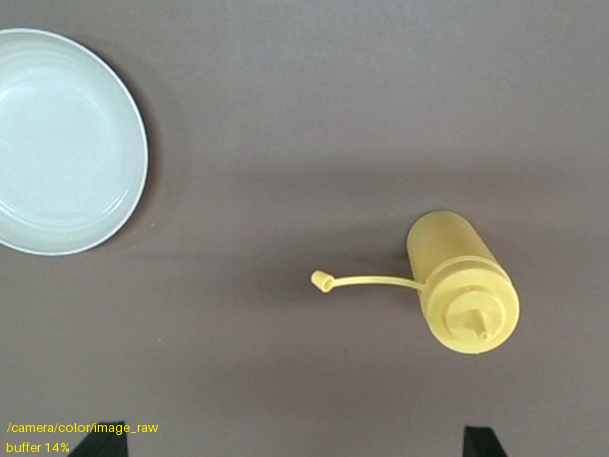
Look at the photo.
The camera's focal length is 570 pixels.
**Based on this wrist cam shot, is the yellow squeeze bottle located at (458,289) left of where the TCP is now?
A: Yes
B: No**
B: No

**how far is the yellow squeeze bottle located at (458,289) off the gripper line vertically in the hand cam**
0.3 centimeters up

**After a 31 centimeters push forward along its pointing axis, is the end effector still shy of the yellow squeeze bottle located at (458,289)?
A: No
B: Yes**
A: No

